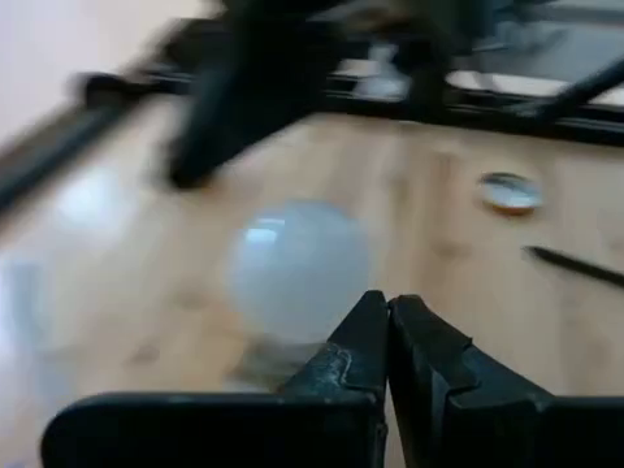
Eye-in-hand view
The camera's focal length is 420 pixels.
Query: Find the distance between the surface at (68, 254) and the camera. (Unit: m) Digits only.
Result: 0.362
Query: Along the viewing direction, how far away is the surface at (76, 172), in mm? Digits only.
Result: 451
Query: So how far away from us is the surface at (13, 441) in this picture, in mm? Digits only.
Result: 251
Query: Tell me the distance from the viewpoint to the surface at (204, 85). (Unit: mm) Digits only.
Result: 173
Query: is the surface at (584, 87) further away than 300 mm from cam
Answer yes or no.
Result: yes
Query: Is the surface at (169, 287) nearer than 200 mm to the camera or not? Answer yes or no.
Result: no
